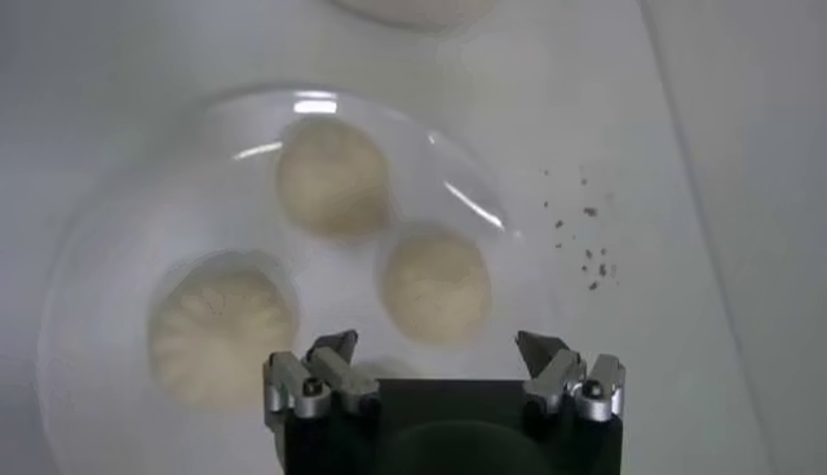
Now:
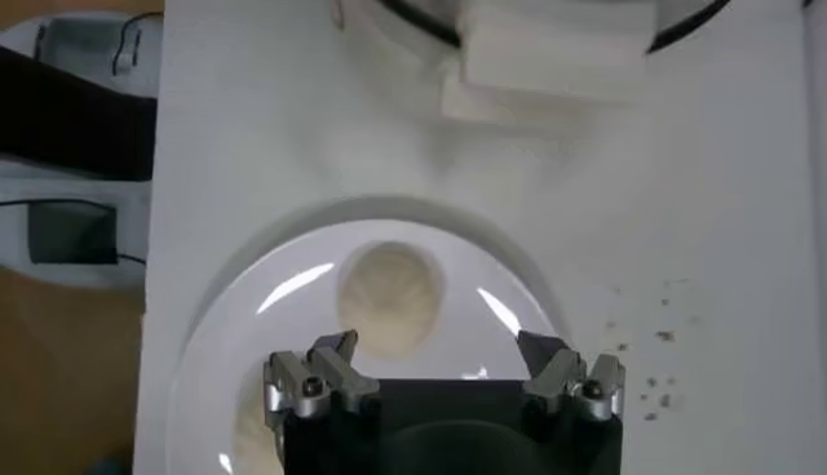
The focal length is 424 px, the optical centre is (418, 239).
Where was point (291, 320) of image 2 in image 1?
[208, 212]
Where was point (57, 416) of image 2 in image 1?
out of view
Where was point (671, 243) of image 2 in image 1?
[583, 128]
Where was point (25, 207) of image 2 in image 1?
out of view
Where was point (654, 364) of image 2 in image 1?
[586, 237]
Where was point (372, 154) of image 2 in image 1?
[289, 37]
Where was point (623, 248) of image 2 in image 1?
[544, 133]
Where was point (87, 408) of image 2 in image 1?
out of view
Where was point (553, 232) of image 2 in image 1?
[481, 119]
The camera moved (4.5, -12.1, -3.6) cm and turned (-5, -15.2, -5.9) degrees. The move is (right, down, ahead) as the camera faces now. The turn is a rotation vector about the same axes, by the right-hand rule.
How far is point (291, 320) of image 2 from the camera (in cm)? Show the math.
In image 1: (208, 212)
Lens distortion: small
With the camera's turn undone = (208, 212) rotated by (5, 15.2, 5.9) degrees = (338, 164)
Disparity in y = 164 - 320 = -156 px
Pixels from centre = 164 - 239 = -75 px
Depth = (focal length * move down - pixels from centre * move ahead) / disparity = (424 * (-12.1) - (-75) * (-3.6)) / (-156) = (-5130.4 - 270) / (-156) = -5400.4 / (-156) = 34.6 cm
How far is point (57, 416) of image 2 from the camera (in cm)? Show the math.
In image 1: out of view, so can't triangulate
Estimated depth ≈ 103.6 cm
